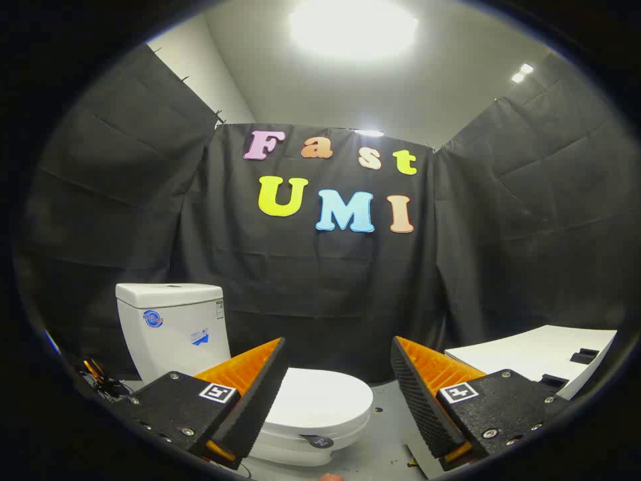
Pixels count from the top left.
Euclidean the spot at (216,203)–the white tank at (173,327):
111 cm
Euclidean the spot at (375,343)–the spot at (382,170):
137 cm
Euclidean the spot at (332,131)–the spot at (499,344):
192 cm
